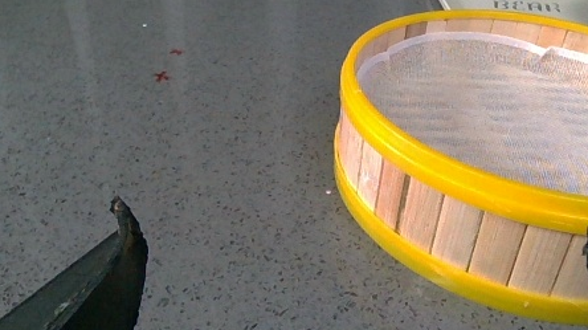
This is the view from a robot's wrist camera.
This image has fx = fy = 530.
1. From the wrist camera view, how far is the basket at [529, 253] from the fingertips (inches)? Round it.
About 6 in from the basket at [529, 253].
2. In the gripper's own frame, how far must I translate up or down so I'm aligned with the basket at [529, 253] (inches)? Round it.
You'd move 3 in down.
